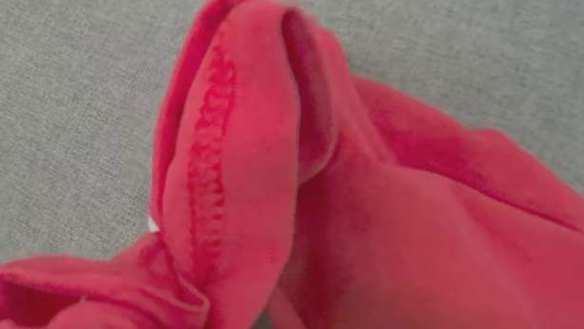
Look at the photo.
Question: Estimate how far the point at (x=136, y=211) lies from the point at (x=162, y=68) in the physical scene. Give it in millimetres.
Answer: 56 millimetres

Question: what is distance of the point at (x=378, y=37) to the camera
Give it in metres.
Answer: 0.174 metres

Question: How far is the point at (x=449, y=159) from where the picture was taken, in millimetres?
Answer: 158 millimetres

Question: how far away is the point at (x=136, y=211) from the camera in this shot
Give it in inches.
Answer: 6.4 inches

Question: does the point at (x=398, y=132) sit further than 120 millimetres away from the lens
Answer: Yes

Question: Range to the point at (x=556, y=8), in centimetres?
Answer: 17.7 centimetres

